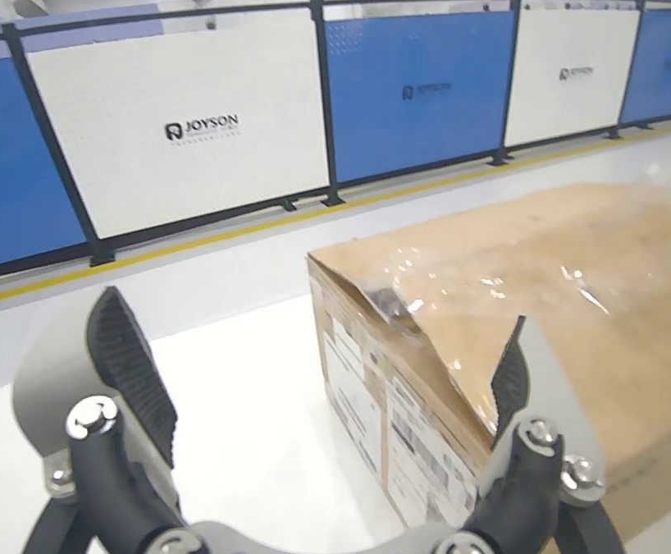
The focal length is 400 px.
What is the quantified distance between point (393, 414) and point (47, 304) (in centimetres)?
212.2

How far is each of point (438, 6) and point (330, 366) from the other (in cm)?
289.9

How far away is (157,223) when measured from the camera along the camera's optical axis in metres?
2.268

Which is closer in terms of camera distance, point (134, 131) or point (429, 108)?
point (134, 131)

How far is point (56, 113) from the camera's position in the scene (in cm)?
182.7

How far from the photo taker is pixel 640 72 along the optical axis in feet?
10.509

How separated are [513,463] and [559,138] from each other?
381.0 centimetres

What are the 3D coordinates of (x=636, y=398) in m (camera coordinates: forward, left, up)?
(0.167, -0.131, -0.053)

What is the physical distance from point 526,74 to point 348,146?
1397mm

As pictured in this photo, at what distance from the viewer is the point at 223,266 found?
2049mm

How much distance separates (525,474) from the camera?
7.3 centimetres

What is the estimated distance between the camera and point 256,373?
44.0 centimetres

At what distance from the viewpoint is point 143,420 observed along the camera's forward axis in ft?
0.280

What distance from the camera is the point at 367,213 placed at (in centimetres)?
250.6

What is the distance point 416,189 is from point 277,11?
4.543 feet

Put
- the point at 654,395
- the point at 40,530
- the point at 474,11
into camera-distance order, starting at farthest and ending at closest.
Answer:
the point at 474,11
the point at 654,395
the point at 40,530

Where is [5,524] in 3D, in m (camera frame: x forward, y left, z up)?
(0.293, 0.281, -0.209)

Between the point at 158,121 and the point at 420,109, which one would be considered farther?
the point at 420,109

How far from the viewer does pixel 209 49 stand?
2.007 meters

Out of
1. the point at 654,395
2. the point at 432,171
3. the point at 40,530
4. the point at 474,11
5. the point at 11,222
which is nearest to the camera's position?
the point at 40,530

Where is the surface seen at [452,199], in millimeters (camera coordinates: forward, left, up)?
(2598, -755, 502)

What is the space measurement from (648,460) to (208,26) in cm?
245.0
